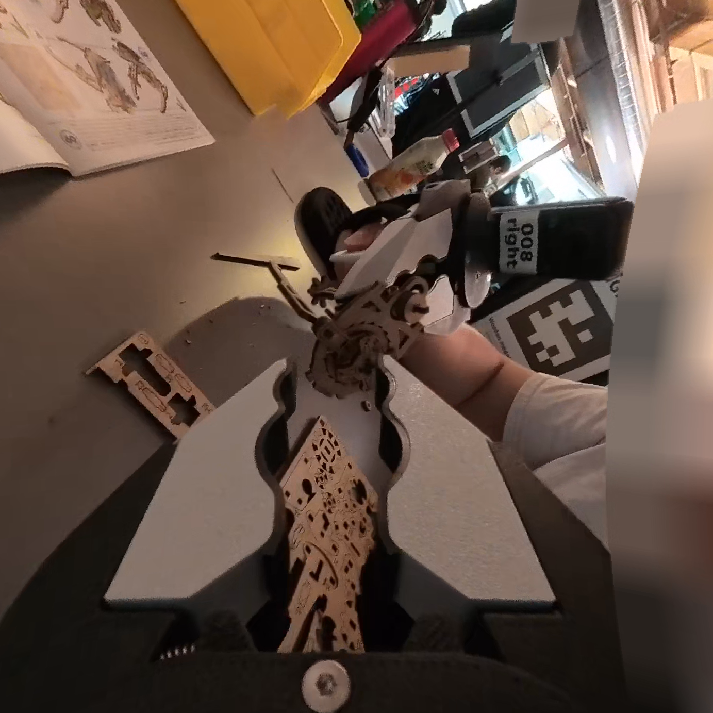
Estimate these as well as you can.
Report the depth value at the thin T-shaped stick at <268, 262>.
=> Roughly 0.307 metres.
Distance from camera: which is greater, the spot at pixel <370, 8> or the small dark wooden gear assembly at <358, 343>?
=> Probably the spot at pixel <370, 8>.
Give me the depth of the spot at pixel <667, 23>.
=> That's 5.096 metres.
Range to the spot at pixel <176, 331>?
=> The spot at pixel <176, 331> sits about 0.200 metres away.
Measure the small dark wooden gear assembly at <358, 343> to the spot at pixel <411, 397>, straight line.
=> Best guess: 0.066 metres.
